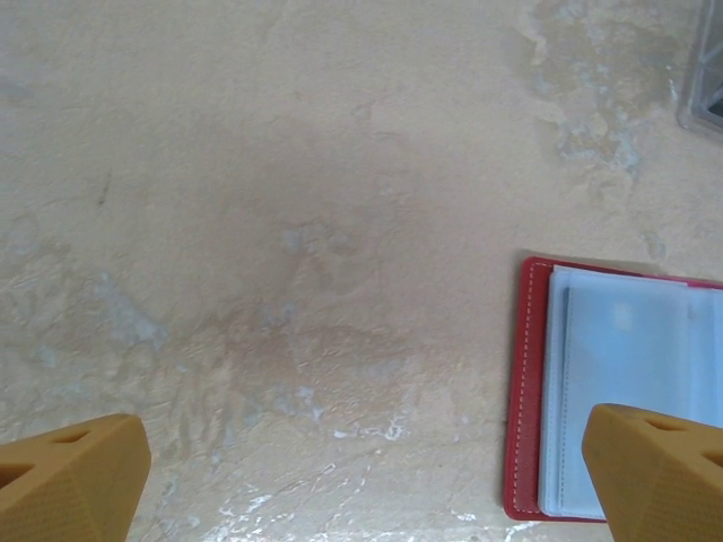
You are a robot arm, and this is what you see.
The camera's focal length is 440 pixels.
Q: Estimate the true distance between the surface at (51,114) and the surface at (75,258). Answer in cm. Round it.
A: 6
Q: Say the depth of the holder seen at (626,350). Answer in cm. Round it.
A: 18
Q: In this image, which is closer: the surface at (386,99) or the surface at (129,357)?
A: surface at (129,357)
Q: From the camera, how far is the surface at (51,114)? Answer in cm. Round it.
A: 17
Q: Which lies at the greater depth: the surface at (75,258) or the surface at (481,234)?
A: surface at (481,234)
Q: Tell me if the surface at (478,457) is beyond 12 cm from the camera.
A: Yes.
